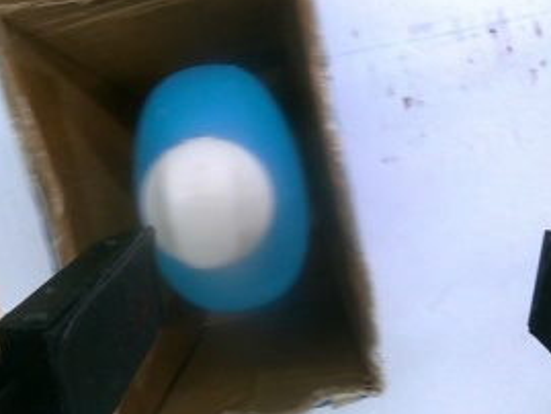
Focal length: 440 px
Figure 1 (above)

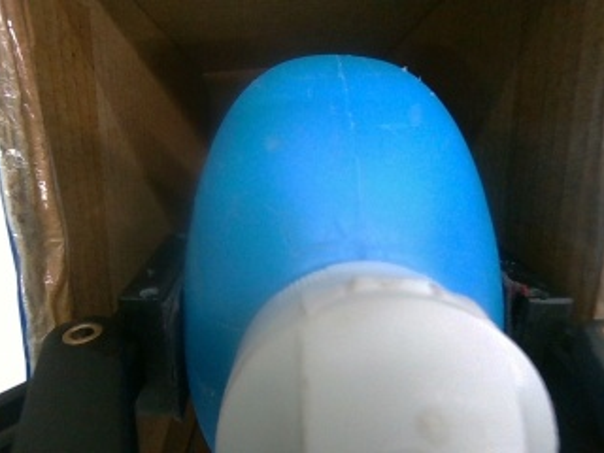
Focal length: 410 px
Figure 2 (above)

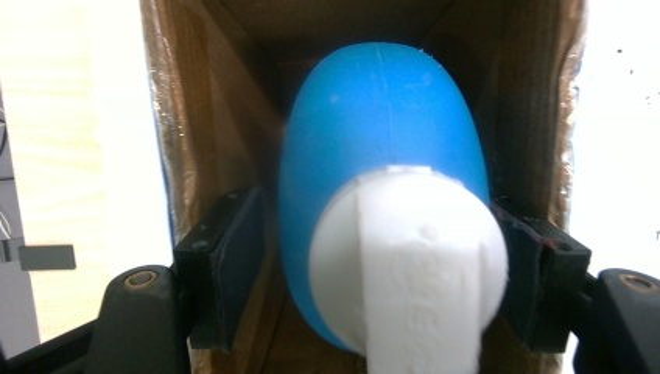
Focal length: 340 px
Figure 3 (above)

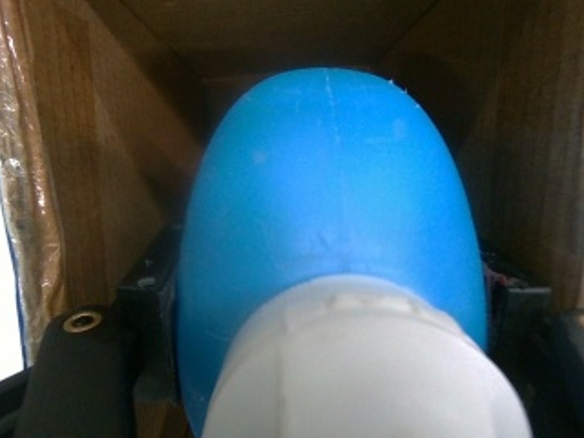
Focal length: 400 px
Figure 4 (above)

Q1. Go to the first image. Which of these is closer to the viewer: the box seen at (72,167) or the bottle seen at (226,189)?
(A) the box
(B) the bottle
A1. (B)

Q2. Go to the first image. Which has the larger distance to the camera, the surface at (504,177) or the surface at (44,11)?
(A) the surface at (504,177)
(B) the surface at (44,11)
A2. (A)

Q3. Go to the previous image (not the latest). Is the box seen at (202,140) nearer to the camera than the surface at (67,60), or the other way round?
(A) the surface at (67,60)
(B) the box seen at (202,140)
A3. (B)

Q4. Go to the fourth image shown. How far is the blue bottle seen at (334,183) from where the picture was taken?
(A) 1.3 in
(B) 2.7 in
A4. (B)

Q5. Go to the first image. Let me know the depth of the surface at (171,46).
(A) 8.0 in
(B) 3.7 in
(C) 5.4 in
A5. (A)

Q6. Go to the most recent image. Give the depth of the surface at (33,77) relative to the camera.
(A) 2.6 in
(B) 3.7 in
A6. (A)

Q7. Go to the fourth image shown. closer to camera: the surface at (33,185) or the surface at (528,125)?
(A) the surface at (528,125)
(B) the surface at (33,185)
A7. (B)

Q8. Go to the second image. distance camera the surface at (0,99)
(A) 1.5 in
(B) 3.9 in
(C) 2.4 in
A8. (C)

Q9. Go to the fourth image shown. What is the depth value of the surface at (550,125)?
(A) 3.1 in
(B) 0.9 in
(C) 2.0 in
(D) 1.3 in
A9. (A)

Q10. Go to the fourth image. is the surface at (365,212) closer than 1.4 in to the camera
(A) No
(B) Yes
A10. (A)

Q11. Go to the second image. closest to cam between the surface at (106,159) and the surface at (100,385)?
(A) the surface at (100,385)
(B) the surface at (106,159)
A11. (A)

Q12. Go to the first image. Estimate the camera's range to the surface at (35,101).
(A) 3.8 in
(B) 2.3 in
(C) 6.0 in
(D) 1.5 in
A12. (C)

